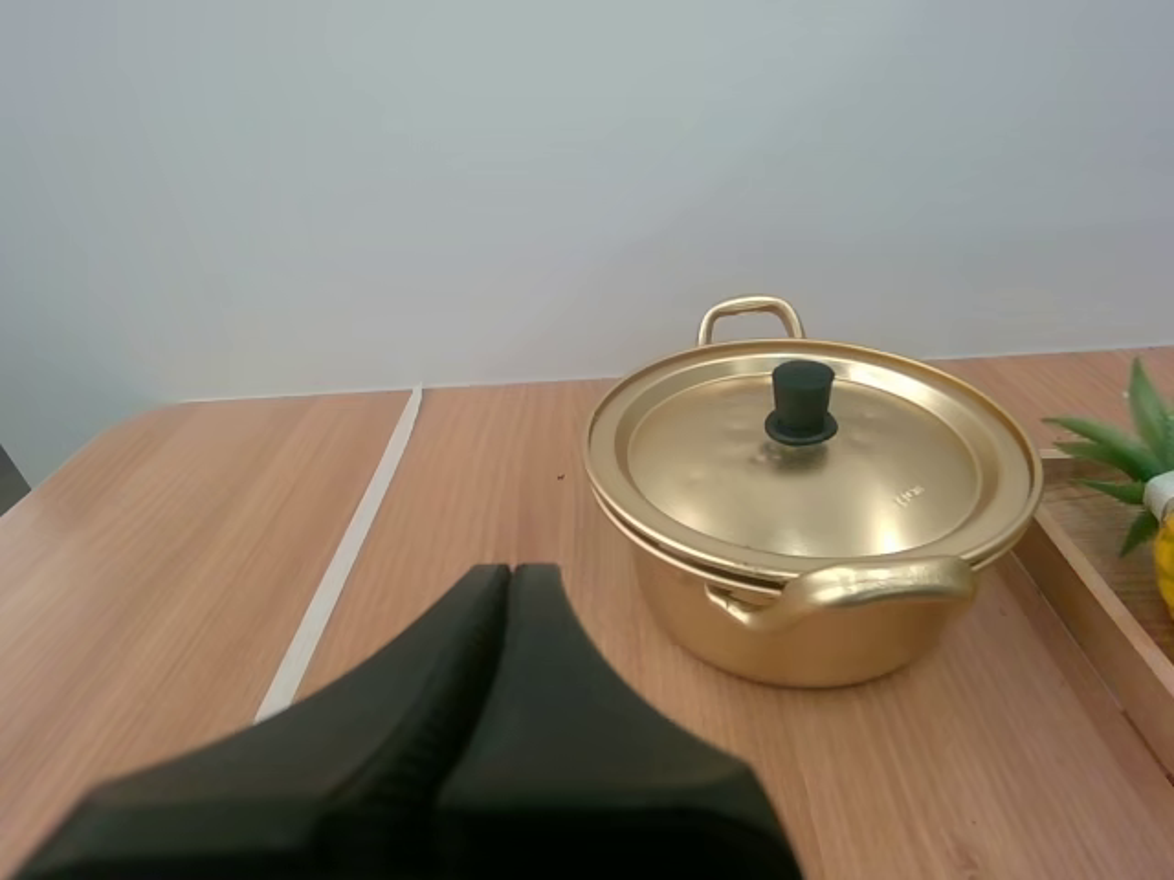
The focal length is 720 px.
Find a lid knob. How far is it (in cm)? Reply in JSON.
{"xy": [800, 420], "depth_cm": 27.1}
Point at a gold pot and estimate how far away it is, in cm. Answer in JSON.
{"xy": [813, 495], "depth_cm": 24.9}
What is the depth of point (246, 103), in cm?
40.6
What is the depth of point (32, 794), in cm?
24.8
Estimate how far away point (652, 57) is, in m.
0.39
